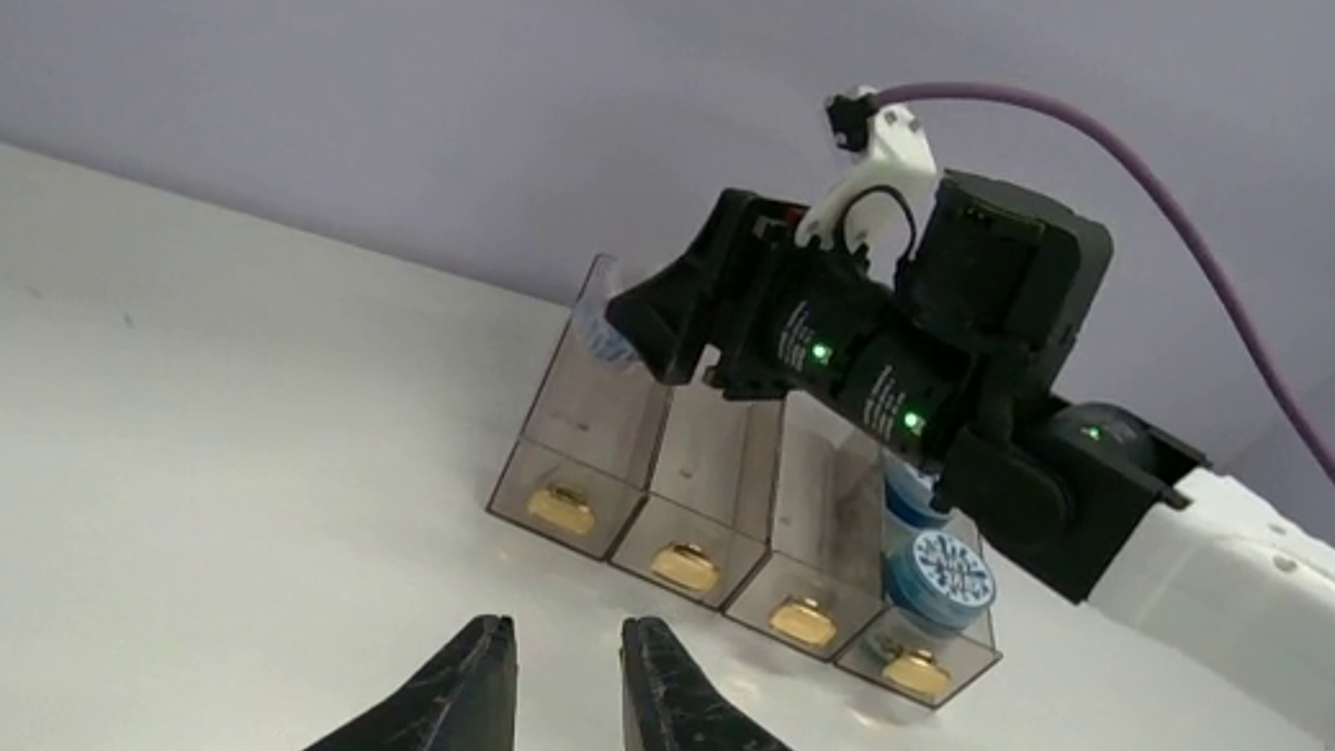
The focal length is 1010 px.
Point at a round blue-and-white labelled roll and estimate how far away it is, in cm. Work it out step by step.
Pixel: (942, 579)
Edges: (903, 545), (976, 618)
Apparent size = sqrt((976 - 903)**2 + (618 - 545)**2) = 103 px
Real size ~ 6.1 cm
Distance from the camera = focal length * real size / apparent size = 1010 * 6.1 / 103 = 59.8 cm
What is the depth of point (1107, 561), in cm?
38.6
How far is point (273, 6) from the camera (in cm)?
60.0
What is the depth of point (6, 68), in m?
0.613
